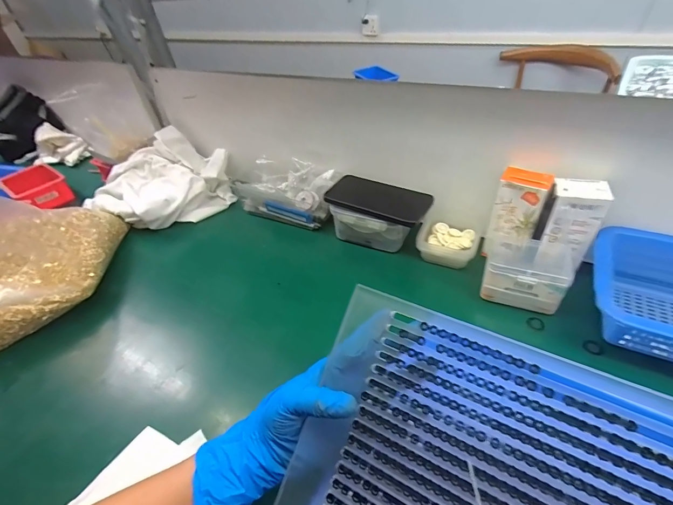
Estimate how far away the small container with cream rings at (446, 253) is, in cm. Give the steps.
Edge pixels: (416, 235), (476, 252)
Real span ~ 9.4 cm
Span in the image = sqrt((476 - 416)**2 + (252 - 235)**2) = 62 px
Focal length ~ 340 px
Distance = focal length * real span / span in the image = 340 * 9.4 / 62 = 51.5 cm
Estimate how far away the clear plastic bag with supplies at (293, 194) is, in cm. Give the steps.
Edge pixels: (233, 181), (328, 208)
Real span ~ 18.2 cm
Span in the image = sqrt((328 - 233)**2 + (208 - 181)**2) = 99 px
Distance = focal length * real span / span in the image = 340 * 18.2 / 99 = 62.5 cm
